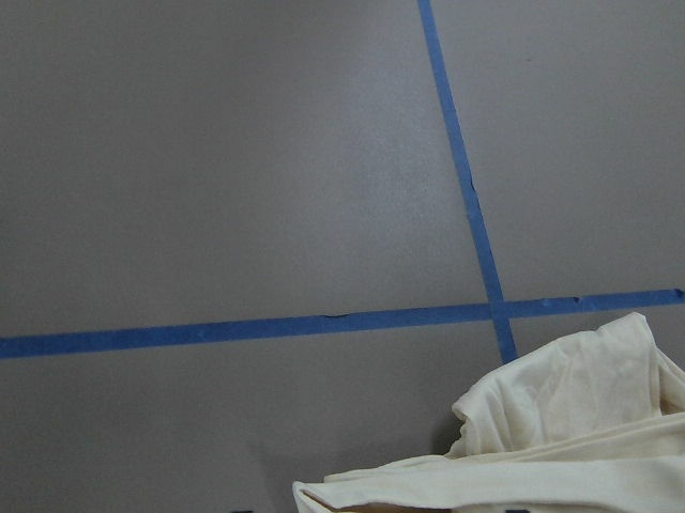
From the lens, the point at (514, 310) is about 291 millimeters away.
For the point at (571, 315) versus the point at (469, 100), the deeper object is the point at (469, 100).
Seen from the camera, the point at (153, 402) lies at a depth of 239 millimeters.
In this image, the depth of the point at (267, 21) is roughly 336 millimeters.
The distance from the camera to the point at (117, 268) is 259 millimeters.
